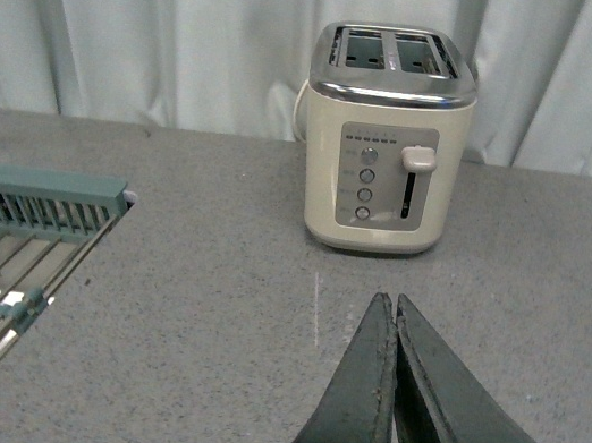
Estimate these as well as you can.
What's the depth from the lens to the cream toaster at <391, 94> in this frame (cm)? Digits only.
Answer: 37.3
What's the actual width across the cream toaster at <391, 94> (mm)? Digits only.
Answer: 142
